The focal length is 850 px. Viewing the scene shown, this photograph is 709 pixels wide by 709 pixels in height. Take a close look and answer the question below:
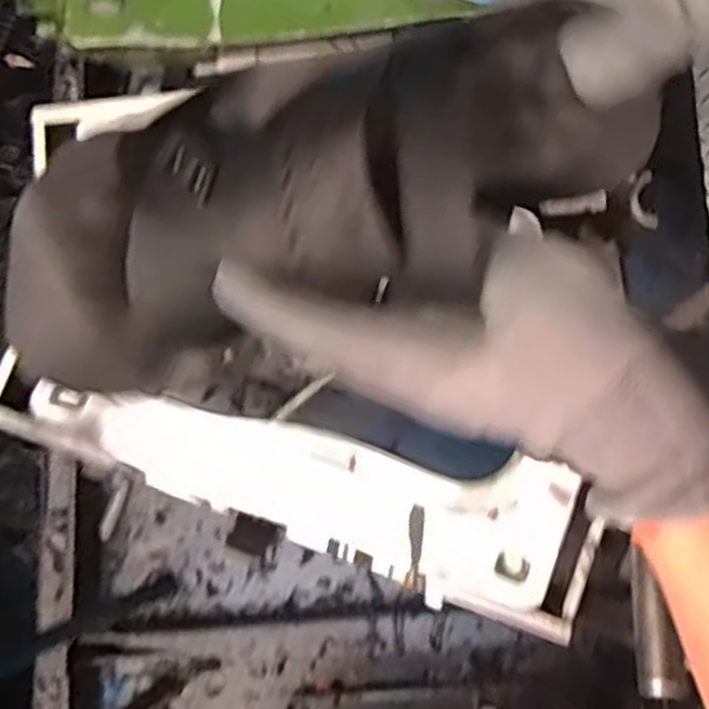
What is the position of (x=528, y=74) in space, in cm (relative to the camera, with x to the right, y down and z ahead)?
(7.3, -11.8, 33.9)

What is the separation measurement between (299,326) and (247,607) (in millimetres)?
446

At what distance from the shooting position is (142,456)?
1.761 feet

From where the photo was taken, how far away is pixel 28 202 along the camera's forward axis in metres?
0.357

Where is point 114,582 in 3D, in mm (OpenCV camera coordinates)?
(-168, 157, 732)

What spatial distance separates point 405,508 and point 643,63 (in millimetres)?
319

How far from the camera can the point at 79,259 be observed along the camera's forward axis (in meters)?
0.362

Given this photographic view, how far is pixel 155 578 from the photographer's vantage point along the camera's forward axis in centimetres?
71.5

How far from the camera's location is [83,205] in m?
0.361

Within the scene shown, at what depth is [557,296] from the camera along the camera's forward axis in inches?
11.55

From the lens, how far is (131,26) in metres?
0.539

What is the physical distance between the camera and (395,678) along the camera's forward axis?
68.6 centimetres

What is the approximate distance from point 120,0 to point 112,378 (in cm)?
28.7

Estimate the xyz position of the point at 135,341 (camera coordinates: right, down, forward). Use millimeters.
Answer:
(-84, -10, 370)

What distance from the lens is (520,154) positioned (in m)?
0.335

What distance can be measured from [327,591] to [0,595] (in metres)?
0.814
